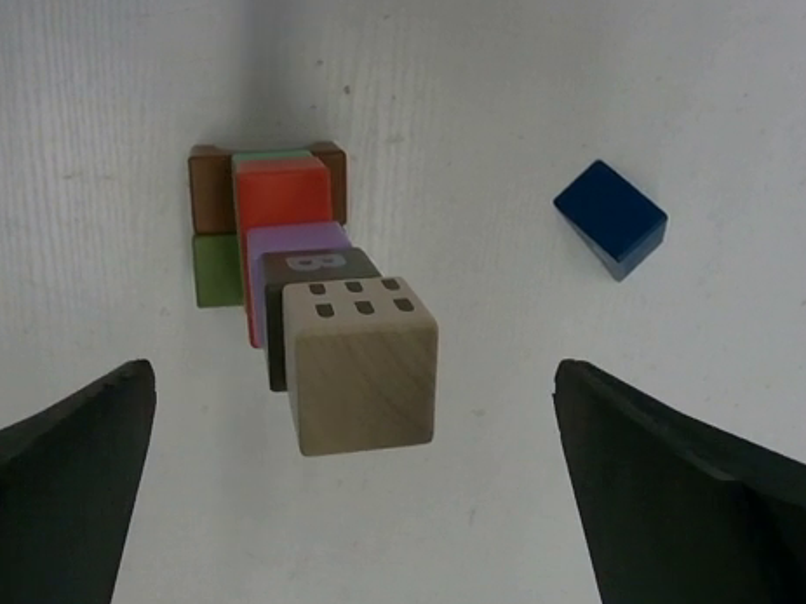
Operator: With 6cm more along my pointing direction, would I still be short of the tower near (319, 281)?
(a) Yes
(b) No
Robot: b
